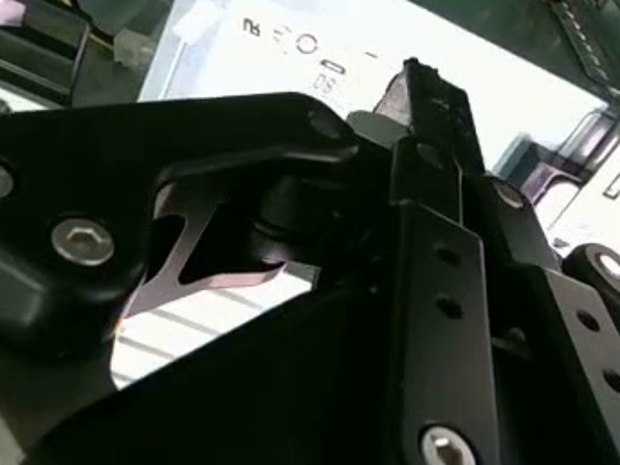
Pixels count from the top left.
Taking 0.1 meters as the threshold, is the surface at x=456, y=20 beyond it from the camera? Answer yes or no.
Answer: Yes
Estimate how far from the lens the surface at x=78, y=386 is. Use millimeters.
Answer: 75
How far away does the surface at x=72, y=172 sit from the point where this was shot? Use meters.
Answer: 0.085
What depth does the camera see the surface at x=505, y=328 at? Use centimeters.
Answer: 9.9
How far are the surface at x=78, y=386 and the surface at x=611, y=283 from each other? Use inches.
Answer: 3.0
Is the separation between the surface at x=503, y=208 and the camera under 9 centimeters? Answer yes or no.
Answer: No
